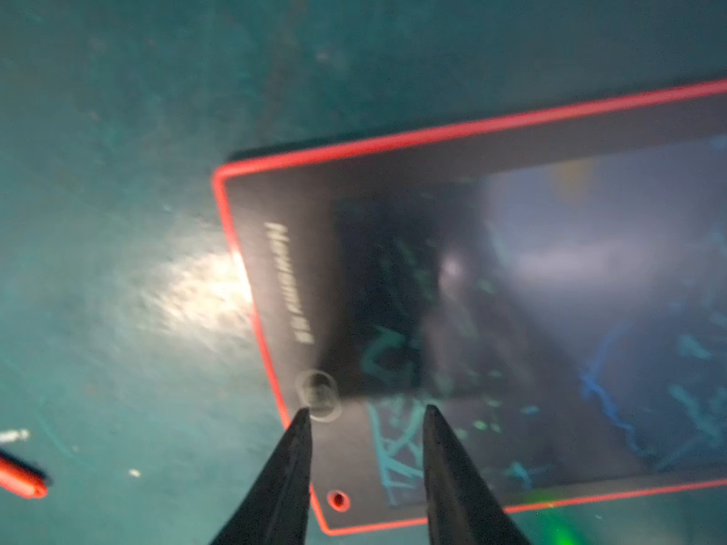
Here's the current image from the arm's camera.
<question>How much further from the lens than the surface at <129, 140> is the surface at <670, 489>?</question>
<answer>6.5 centimetres.</answer>
<question>Work out how far the surface at <316, 48> is from the camera's viewpoint.</question>
<answer>7.0 centimetres.</answer>
<question>The surface at <648, 408> further away than the surface at <396, 113>? (yes/no)</question>
<answer>Yes.</answer>
<question>Work out how far the surface at <610, 187> is from the camera's viewpoint.</question>
<answer>8.5 centimetres.</answer>
<question>need distance the surface at <610, 187> to the surface at <396, 113></question>
<answer>6.3 centimetres.</answer>
